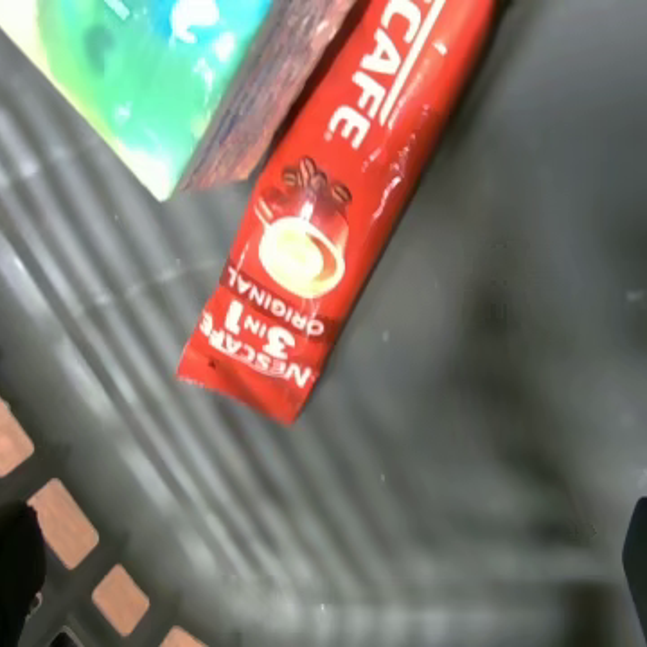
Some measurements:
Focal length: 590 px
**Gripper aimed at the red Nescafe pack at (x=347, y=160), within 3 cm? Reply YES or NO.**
NO.

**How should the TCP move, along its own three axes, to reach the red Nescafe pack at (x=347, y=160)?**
0.3 cm right, 5.2 cm up, 4.0 cm forward.

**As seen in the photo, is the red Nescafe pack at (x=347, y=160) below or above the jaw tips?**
Above.

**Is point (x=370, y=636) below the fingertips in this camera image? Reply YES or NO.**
YES.

